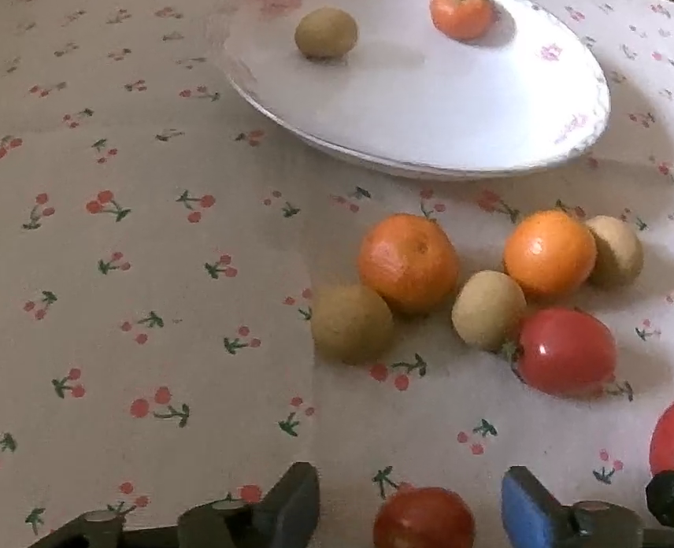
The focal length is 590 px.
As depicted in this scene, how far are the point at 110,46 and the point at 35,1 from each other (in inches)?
3.82

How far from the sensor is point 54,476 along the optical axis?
163 mm

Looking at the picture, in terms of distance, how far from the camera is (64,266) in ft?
0.680

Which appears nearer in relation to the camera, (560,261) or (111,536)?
(111,536)

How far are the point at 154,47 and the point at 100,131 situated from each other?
72mm

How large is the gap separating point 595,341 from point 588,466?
4.4cm

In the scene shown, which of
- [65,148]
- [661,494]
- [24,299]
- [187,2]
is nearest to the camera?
[661,494]

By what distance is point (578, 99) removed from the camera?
0.262 m

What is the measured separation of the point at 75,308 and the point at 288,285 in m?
0.079

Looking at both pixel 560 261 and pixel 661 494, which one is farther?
pixel 560 261

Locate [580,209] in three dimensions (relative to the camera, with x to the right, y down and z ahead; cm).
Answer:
(11.0, -3.2, 25.2)

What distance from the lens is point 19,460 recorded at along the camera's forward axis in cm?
16.4

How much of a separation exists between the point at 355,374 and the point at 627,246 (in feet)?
0.383

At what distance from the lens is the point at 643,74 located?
332 mm

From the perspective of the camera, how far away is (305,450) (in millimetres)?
179

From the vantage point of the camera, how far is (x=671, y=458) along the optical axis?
0.542ft

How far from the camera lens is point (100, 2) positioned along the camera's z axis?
12.58 inches

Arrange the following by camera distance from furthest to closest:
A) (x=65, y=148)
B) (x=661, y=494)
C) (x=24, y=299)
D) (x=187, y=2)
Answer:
(x=187, y=2) > (x=65, y=148) > (x=24, y=299) > (x=661, y=494)

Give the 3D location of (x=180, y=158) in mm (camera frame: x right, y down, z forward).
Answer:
(-67, -50, 244)

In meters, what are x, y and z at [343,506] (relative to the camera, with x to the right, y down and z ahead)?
(0.001, 0.070, 0.169)

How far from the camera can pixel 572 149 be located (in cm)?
22.1
